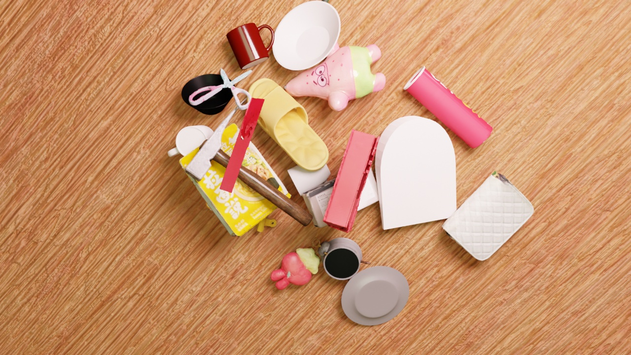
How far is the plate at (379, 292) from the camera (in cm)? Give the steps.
Edges: (341, 296), (409, 295)
Physical size: about 17.1 cm
Apparent size = sqrt((409 - 341)^2 + (296 - 295)^2) = 68 px
Focal length: about 450 px
Distance = focal length * physical size / apparent size = 450 * 17.1 / 68 = 113.2 cm
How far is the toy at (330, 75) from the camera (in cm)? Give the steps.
Edges: (289, 94), (379, 48)
Physical size: about 23.6 cm
Apparent size = sqrt((379 - 289)^2 + (94 - 48)^2) = 101 px
Distance = focal length * physical size / apparent size = 450 * 23.6 / 101 = 105.1 cm
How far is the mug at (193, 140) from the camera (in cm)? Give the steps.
Edges: (168, 156), (204, 125)
Physical size: about 11.4 cm
Apparent size = sqrt((204 - 168)^2 + (156 - 125)^2) = 48 px
Distance = focal length * physical size / apparent size = 450 * 11.4 / 48 = 106.9 cm
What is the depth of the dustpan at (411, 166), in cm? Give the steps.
Edges: (414, 115), (414, 224)
Physical size: about 26.5 cm
Apparent size = 224 - 115 = 109 px
Distance = focal length * physical size / apparent size = 450 * 26.5 / 109 = 109.4 cm
